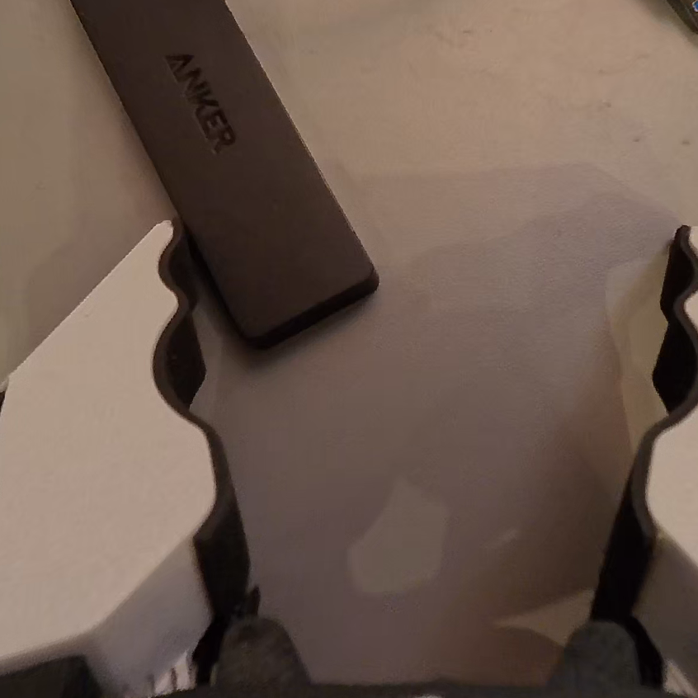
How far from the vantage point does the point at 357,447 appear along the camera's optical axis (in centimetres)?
14.3

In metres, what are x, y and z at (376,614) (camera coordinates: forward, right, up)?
(0.139, 0.007, -0.052)

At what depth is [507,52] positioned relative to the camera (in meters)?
0.150

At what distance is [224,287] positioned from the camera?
14.1cm

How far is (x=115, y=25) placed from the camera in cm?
15.1

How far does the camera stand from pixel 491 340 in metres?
0.142

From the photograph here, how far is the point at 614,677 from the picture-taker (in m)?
0.057

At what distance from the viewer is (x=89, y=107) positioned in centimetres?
16.1

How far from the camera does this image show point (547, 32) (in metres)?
0.149

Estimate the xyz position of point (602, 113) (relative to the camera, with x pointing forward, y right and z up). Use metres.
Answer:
(0.145, 0.061, 0.056)

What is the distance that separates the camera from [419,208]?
14.8cm
